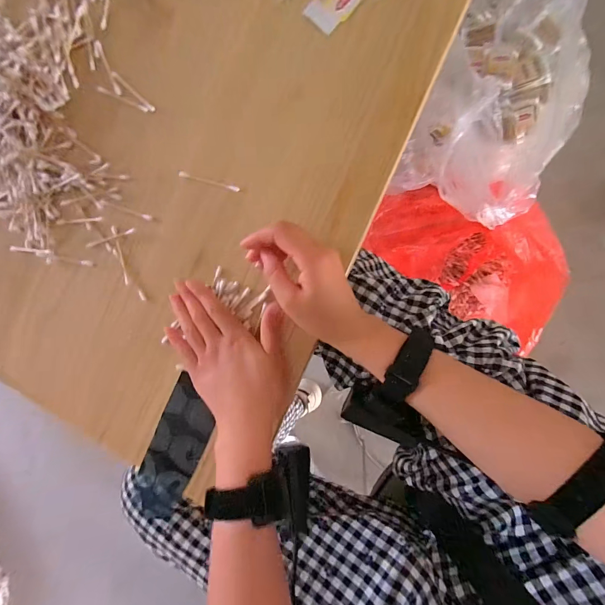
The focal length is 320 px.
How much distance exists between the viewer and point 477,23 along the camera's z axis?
26.41 inches

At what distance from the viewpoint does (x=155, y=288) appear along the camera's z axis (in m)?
0.372

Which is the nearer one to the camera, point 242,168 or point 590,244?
point 242,168

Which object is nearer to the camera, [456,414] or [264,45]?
[456,414]

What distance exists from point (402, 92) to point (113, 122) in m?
0.323

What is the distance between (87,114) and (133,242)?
16.1 centimetres

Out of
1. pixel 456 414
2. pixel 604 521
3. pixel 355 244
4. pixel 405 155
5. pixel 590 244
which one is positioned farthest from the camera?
pixel 590 244

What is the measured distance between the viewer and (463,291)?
688 mm

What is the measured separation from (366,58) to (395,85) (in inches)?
1.67

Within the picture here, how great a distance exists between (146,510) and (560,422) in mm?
438

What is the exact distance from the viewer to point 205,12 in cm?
34.2

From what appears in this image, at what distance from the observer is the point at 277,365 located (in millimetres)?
331

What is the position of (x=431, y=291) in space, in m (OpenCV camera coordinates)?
(0.137, -0.012, 0.344)

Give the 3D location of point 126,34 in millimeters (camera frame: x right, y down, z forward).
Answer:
(-202, -307, 360)

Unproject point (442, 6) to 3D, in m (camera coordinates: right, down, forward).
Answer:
(0.133, -0.281, 0.296)

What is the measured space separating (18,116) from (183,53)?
208mm

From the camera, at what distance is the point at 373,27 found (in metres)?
0.312

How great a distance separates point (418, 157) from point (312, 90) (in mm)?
339

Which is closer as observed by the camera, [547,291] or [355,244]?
[355,244]

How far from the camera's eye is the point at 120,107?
36.7cm

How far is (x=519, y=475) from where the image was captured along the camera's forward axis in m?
0.254

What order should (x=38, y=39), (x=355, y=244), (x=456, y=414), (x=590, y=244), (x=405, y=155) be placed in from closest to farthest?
1. (x=456, y=414)
2. (x=355, y=244)
3. (x=38, y=39)
4. (x=405, y=155)
5. (x=590, y=244)

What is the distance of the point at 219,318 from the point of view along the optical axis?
1.115ft
